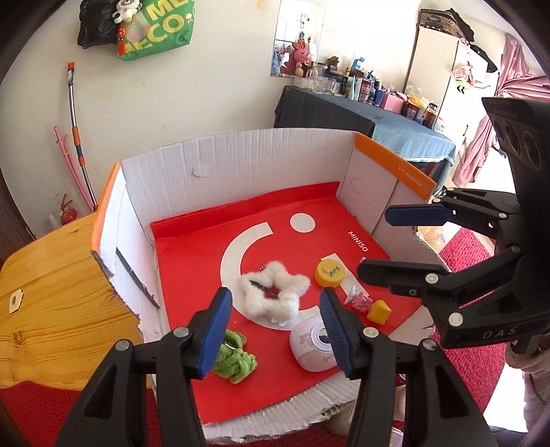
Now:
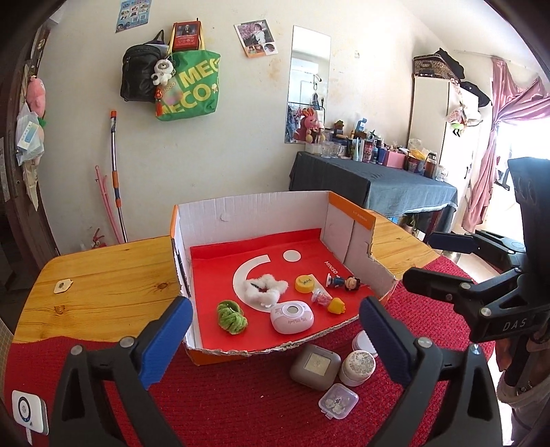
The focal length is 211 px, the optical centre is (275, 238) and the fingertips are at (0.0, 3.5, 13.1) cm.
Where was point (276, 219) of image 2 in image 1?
[280, 170]
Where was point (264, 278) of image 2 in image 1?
[270, 270]
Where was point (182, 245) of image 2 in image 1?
[137, 223]
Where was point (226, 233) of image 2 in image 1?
[204, 196]
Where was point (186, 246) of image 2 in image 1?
[144, 223]
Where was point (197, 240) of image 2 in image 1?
[160, 212]
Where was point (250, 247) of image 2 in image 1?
[241, 212]
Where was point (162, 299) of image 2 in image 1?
[119, 315]
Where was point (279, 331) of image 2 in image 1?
[306, 369]
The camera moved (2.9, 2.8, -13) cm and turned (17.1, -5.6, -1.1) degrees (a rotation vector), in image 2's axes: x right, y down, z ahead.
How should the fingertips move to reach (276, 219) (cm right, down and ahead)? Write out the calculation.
Match in image 1: (280, 170)
Lens distortion: small
Corrected for the turn = (280, 170) rotated by (-17.1, 5.6, 1.1) degrees = (301, 235)
Disparity in x = 301 - 276 = 25 px
Pixels from centre = 301 - 275 = 26 px
Depth = (focal length * move right - pixels from centre * move ahead) / disparity = (211 * 2.9 - 26 * (-13)) / 25 = (611.9 - (-338)) / 25 = 949.9 / 25 = 38.0 cm
Right of the camera ≈ 0.2 cm
Down from the camera ≈ -3.6 cm
Offset = (right, down, depth) - fingertips = (0.2, -3.6, 38.0) - (0.0, 3.5, 13.1) = (0.2, -7.1, 24.9) cm
Is that point where the fingertips would close? no
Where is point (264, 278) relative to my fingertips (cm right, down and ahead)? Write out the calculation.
Match in image 1: (270, 270)
Lens distortion: small
Corrected for the turn = (270, 270) rotated by (-17.1, 5.6, 1.1) degrees = (290, 340)
Disparity in y = 340 - 278 = 62 px
Pixels from centre = 340 - 238 = 102 px
Depth = (focal length * move down - pixels from centre * move ahead) / disparity = (211 * 2.8 - 102 * (-13)) / 62 = (590.8 - (-1326)) / 62 = 1916.8 / 62 = 30.9 cm
Right of the camera = (x - centre x) * depth / focal length = (264 - 275) * 30.9 / 211 = -1.6 cm
Down from the camera = (y - centre y) * depth / focal length = (278 - 238) * 30.9 / 211 = 5.9 cm
Offset = (right, down, depth) - fingertips = (-1.6, 5.9, 30.9) - (0.0, 3.5, 13.1) = (-1.6, 2.4, 17.8) cm
Is that point where the fingertips would close? no
